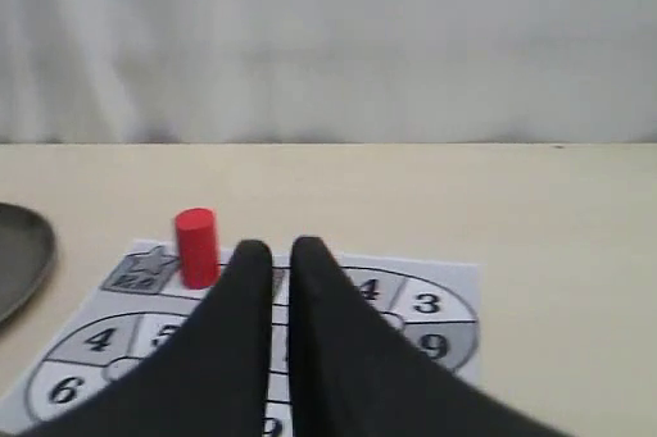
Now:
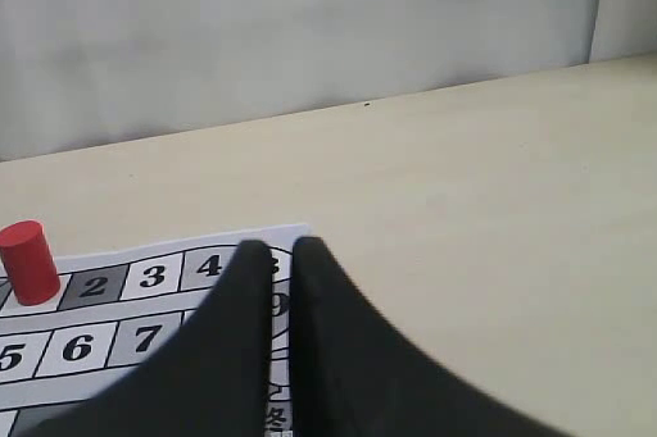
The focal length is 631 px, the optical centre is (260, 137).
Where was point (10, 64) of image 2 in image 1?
[204, 54]
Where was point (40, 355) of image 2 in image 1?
hidden
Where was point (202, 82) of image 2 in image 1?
[382, 97]
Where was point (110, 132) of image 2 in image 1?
[283, 132]
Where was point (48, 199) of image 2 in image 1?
[217, 188]
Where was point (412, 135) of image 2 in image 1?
[614, 192]
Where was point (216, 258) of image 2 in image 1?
[374, 282]
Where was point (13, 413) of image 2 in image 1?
hidden
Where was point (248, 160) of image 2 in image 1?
[419, 186]
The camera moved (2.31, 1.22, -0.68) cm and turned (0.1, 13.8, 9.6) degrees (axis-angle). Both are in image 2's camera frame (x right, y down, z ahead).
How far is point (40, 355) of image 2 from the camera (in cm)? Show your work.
Match in image 1: hidden, so can't triangulate
Estimated depth: about 43.3 cm
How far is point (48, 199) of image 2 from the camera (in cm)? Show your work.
Match in image 1: (217, 188)
Lens distortion: small
Without the rotation = (217, 188) rotated by (-0.1, -13.8, -9.6) degrees = (69, 211)
Parallax in x = 69 - 48 = 21 px
Pixels from centre = 69 - 260 = -191 px
Depth = (focal length * move right - pixels from centre * move ahead) / parallax = (631 * 2.31 - (-191) * (-0.68)) / 21 = (1457.61 - 129.88) / 21 = 1327.73 / 21 = 63.2 cm
